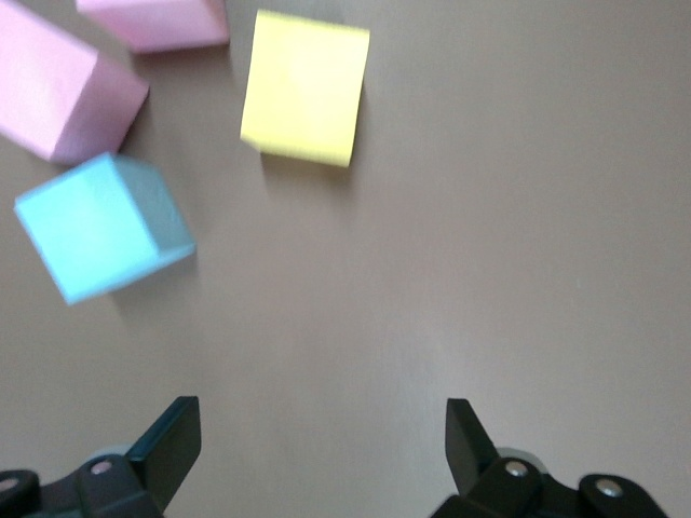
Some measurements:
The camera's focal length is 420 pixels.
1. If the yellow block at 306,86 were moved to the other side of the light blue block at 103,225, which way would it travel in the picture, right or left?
left
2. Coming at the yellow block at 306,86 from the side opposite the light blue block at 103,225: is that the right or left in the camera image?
right
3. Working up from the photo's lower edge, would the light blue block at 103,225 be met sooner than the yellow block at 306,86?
yes
